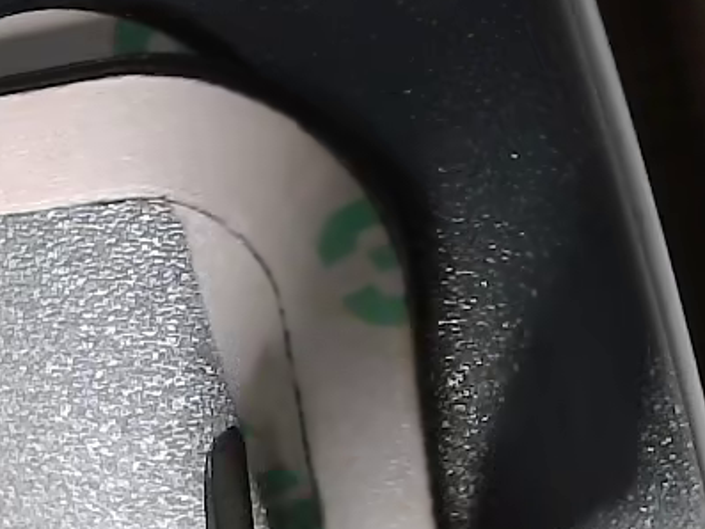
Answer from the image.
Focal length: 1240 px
- depth to point (530, 54): 10.4 cm
- direct distance point (508, 205)–point (551, 94): 1.1 cm
- point (379, 43) distance from lens: 10.5 cm
